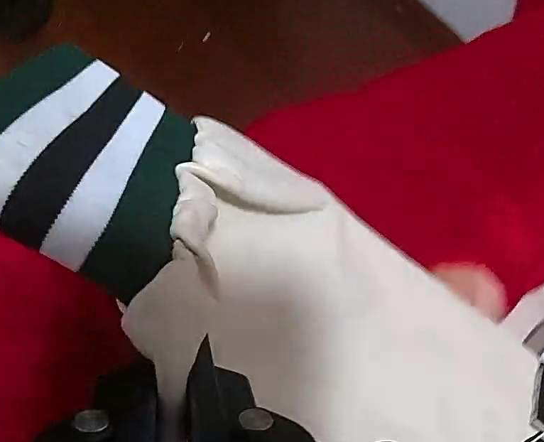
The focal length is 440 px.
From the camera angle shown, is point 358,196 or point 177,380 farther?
point 358,196

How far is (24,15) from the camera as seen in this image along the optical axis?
845mm

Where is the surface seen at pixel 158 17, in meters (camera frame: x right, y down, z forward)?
(-0.251, -0.486, 0.930)

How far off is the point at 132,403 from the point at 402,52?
3.963ft

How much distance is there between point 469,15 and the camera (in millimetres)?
1097

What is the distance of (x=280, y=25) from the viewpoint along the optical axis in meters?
1.019

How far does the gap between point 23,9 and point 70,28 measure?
154mm

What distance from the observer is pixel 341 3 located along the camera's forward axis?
113.6cm

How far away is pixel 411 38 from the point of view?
3.787 feet

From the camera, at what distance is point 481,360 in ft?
0.753

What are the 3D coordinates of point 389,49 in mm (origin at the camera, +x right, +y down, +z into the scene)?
(339, -455, 1096)

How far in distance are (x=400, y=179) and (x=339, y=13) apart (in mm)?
976

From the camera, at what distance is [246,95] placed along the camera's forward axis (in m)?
0.888

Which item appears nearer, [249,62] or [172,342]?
[172,342]

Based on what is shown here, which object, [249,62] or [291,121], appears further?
[249,62]

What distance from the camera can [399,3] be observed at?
1.229 metres

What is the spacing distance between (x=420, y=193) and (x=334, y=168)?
68 mm

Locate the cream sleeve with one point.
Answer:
(307, 306)
